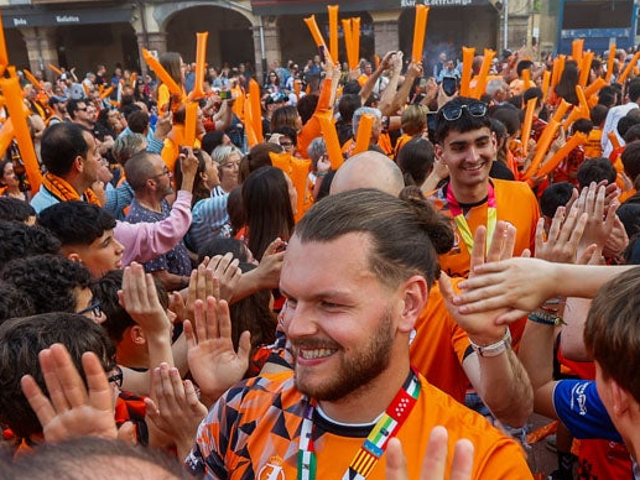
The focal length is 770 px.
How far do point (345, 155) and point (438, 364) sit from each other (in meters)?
4.03

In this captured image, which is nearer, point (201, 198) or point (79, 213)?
point (79, 213)

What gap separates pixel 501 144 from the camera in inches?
222

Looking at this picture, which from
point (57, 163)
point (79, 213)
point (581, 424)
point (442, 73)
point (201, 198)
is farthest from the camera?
point (442, 73)

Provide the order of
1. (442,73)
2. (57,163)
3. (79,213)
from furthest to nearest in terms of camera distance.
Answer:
(442,73) > (57,163) > (79,213)

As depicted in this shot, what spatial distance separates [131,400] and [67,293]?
58 cm

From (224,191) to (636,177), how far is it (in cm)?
353

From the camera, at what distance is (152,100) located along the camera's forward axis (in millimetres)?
20407

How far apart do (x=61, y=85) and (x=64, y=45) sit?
1073 cm

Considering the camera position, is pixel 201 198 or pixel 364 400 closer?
pixel 364 400

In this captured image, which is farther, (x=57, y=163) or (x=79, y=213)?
(x=57, y=163)

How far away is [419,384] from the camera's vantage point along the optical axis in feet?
7.03

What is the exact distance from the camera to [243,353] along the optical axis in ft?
9.41

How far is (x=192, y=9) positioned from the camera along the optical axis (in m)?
33.7

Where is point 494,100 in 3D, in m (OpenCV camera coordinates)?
(2.46, -1.89, 11.06)

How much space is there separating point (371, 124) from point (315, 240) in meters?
4.67

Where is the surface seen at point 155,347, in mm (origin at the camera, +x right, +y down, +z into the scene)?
(-595, 402, 2836)

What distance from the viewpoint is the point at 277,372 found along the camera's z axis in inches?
103

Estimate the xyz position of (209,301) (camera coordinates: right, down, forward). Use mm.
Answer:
(-392, 233, 2814)

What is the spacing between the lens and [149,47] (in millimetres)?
32175

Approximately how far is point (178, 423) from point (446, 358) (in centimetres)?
119

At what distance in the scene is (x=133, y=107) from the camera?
42.8 ft

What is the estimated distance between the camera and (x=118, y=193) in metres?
6.93
